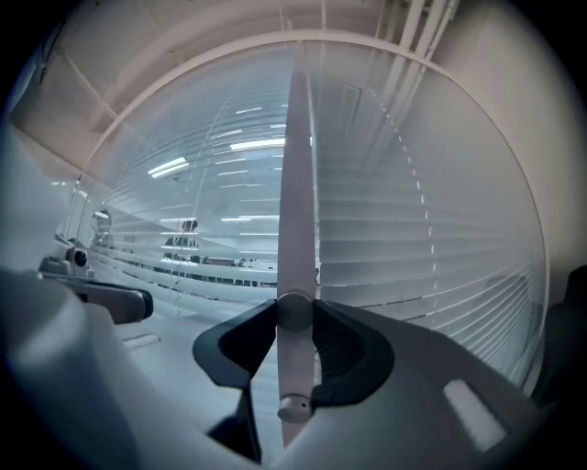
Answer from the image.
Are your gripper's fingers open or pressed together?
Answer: Your gripper's fingers are open, with a gap between them.
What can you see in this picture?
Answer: A fisheye view shows a dark two-fingered gripper in front of a window with white horizontal blinds and a pale vertical post down the middle, with bright lights showing in the glass.
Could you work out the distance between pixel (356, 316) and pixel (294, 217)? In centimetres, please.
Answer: 8.4
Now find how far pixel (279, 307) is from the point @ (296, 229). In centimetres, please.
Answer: 6.3
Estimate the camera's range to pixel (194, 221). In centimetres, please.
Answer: 17.5
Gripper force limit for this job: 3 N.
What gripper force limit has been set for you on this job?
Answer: Your gripper force limit is 3 N.
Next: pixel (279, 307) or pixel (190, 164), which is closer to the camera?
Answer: pixel (279, 307)
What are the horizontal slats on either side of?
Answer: The pale vertical post
